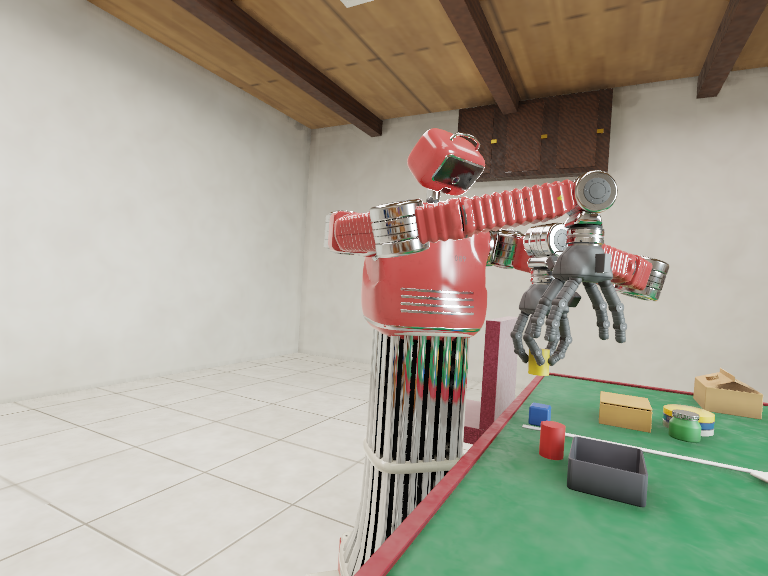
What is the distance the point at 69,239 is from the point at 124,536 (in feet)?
9.14

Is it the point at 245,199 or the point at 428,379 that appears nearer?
the point at 428,379

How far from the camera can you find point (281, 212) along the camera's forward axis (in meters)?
5.82

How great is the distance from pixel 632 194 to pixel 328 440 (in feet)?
12.53

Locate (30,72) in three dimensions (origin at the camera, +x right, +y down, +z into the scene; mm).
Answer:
(-2677, -1632, 3255)

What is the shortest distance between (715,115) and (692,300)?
176.9 cm

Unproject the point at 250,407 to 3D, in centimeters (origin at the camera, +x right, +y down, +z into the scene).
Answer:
(-109.2, 97.7, 351.6)

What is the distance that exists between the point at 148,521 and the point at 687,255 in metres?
4.76

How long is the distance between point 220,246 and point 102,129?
5.272 feet

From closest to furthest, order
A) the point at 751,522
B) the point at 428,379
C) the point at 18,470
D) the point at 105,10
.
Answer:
1. the point at 751,522
2. the point at 428,379
3. the point at 18,470
4. the point at 105,10

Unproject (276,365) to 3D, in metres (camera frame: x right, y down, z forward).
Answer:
(-1.319, 0.951, 5.274)

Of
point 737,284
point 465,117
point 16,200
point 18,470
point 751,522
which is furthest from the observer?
point 465,117

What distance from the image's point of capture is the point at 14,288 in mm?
3245

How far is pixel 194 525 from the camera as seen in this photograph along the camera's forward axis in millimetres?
1823

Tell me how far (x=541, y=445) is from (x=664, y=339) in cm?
420.6

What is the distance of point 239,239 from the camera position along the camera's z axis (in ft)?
17.01

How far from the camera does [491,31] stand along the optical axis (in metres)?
3.60

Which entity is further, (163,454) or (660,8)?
(660,8)

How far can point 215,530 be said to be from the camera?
5.895ft

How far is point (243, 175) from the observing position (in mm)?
5182

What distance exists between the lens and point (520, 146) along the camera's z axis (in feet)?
15.39

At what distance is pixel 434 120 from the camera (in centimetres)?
539.6

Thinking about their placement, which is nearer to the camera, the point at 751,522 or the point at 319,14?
the point at 751,522
